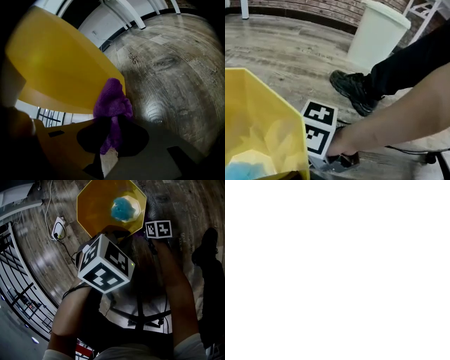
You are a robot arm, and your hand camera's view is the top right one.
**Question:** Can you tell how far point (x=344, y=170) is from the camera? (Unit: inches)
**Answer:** 8.9 inches.

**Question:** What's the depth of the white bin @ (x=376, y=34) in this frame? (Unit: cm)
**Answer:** 74.8 centimetres.

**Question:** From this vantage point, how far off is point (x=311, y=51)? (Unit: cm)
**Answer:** 77.6 centimetres.

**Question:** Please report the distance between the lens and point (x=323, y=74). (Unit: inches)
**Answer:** 25.4 inches.

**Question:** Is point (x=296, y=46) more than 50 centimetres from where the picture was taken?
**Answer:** Yes.

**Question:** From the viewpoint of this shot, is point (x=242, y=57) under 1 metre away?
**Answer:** Yes.

